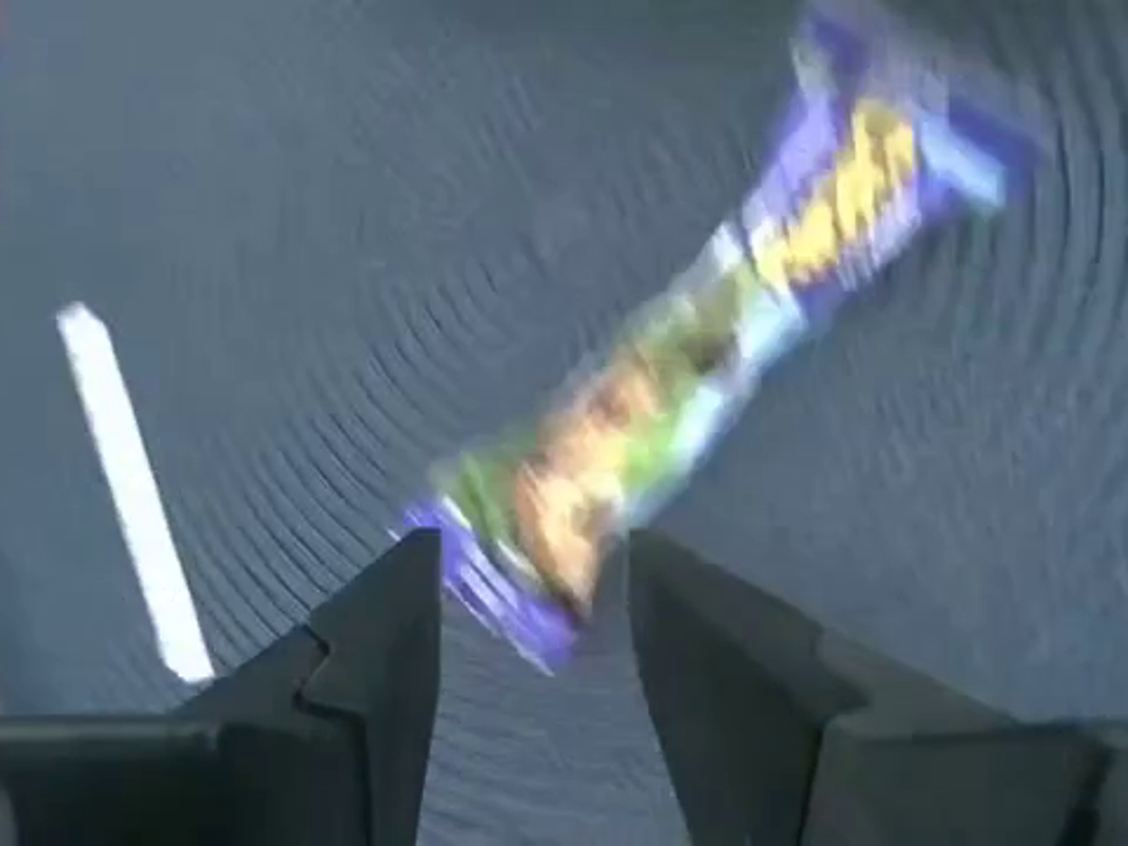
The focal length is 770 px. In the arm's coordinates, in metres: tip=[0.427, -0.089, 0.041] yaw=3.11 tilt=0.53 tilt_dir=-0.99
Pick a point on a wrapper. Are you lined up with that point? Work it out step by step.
Wrapper: pixel (908, 144)
Where the gripper would land: (580, 540)
Offset right in the picture ≈ 0.055 m
Offset up in the picture ≈ 0.065 m
Picture right, in the arm's axes = (cos(yaw), sin(yaw)) = (cos(3.11), sin(3.11)) = (-1.000, 0.032)
Picture up, in the arm's axes = (-sin(yaw), cos(yaw)) = (-0.032, -1.000)
Move = offset right * picture right + offset up * picture up = 0.055 * (-1.000, 0.032) + 0.065 * (-0.032, -1.000) = (-0.057, -0.063) m
Target = tip + move = (0.427, -0.089) + (-0.057, -0.063) = (0.370, -0.152) m
Distance to move = sqrt((-0.057)^2 + (-0.063)^2) = 0.085 m
Lined up (within 0.02 m)? 0.085 >= 0.02, so no
